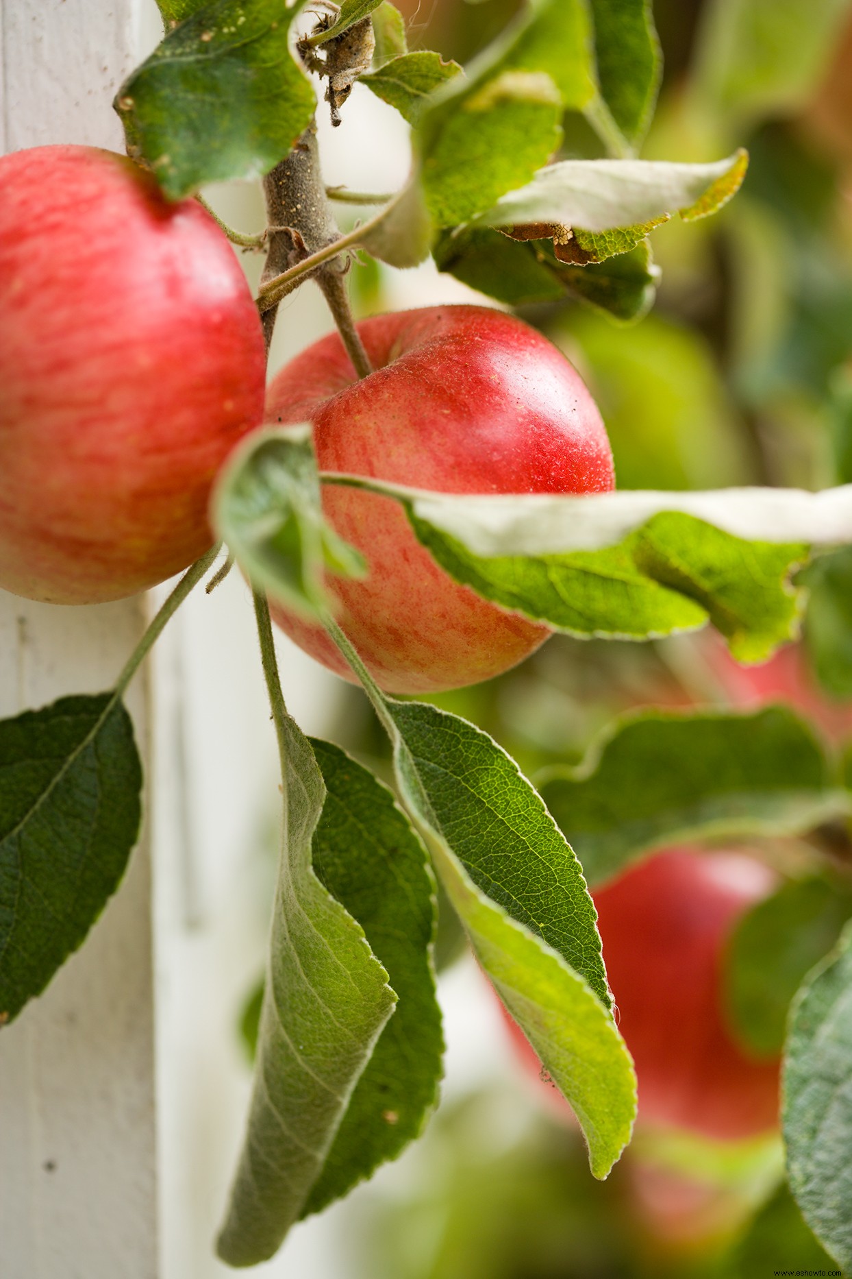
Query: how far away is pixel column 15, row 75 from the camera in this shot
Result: 331 mm.
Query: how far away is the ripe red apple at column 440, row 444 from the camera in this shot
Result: 299 mm.
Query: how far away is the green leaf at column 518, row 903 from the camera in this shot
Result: 308 mm.
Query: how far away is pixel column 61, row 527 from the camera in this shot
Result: 272 mm.
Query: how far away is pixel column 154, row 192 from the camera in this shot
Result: 281 mm.
